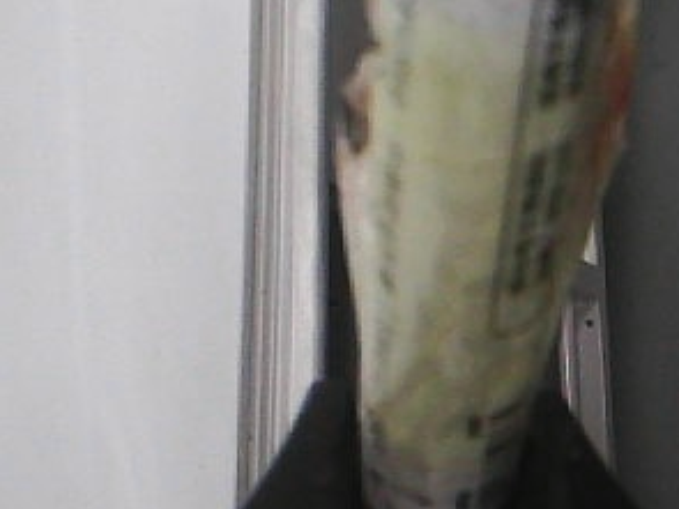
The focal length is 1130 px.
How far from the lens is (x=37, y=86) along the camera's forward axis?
0.813 feet

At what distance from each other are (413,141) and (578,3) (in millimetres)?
15

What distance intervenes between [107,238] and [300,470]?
16.3 cm

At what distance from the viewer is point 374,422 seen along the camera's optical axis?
0.098 m

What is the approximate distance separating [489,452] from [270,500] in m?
0.019

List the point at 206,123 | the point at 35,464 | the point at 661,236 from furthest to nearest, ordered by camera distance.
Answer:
the point at 661,236 → the point at 206,123 → the point at 35,464

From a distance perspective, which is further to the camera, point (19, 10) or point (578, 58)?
point (19, 10)

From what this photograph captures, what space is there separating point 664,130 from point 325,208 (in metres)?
0.950

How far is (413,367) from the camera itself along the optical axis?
9.2 cm

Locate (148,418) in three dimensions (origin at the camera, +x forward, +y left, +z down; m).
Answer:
(0.248, 0.040, 0.034)

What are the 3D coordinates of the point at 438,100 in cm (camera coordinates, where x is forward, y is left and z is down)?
(7.7, -0.7, -1.1)

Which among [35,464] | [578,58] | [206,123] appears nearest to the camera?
[578,58]

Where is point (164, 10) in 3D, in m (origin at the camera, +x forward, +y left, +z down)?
(0.262, 0.040, -0.056)

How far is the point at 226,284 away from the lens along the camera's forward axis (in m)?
0.260

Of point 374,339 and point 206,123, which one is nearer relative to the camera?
point 374,339

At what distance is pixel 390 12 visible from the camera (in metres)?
0.075

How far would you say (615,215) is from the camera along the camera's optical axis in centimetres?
114.9

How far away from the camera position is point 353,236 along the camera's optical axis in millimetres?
91

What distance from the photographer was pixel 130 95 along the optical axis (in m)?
0.257

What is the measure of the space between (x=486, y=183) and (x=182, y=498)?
18.3 cm

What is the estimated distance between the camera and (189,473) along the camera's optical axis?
0.251m

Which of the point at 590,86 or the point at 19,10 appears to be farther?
the point at 19,10

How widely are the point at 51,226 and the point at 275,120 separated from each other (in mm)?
56
